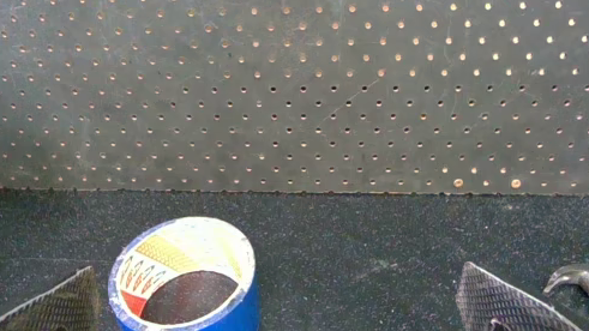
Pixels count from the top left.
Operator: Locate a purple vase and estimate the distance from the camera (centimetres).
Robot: I can't spot any purple vase.
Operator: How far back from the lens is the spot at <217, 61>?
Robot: about 32.5 cm
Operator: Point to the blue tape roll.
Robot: <185, 289>
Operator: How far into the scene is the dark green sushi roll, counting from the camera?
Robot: No dark green sushi roll in view, so I can't say.
